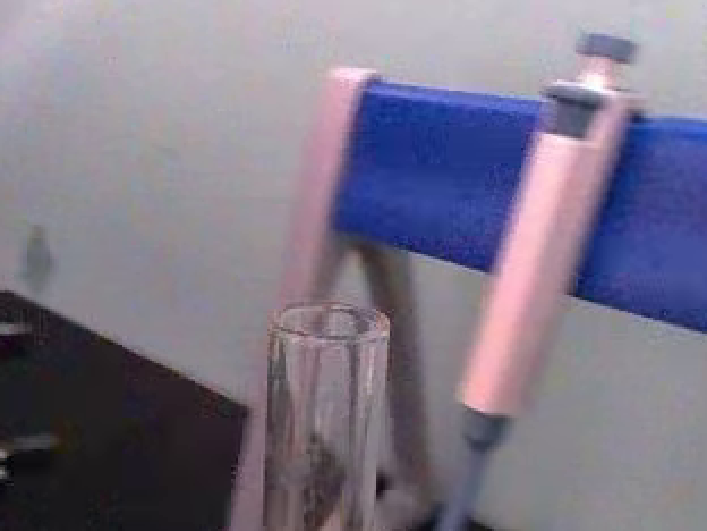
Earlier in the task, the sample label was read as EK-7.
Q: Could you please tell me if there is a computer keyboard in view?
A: No, there isn't one.
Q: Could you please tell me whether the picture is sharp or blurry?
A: The picture is rather blurry and grainy.
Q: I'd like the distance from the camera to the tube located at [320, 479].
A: 122 mm.
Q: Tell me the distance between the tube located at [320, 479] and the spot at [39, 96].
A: 741 mm.
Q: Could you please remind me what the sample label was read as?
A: The sample label was read as EK-7.
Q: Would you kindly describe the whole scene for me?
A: A pipette with a pinkish body and a dark grey plunger leans in front of a pale stand with a blue crossbar. A clear, open-topped cylindrical vessel stands nearby, and a dark surface is visible on the left. The background is a plain, light grey wall.
